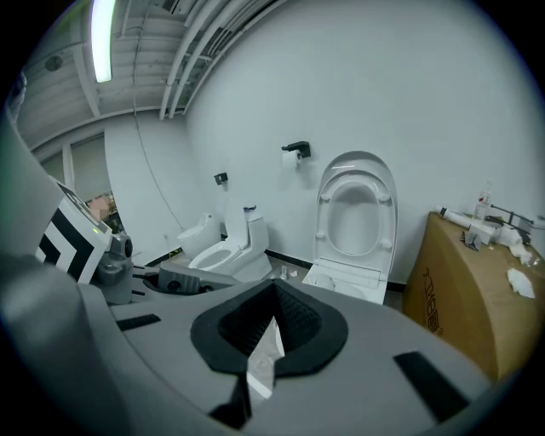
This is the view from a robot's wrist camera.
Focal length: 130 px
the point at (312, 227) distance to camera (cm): 102.4
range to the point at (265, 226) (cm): 116.6
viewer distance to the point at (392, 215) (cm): 39.7
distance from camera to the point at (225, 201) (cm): 181.7
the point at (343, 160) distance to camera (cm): 51.6
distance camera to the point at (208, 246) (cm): 173.0
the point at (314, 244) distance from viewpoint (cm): 65.5
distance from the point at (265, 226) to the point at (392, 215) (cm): 94.6
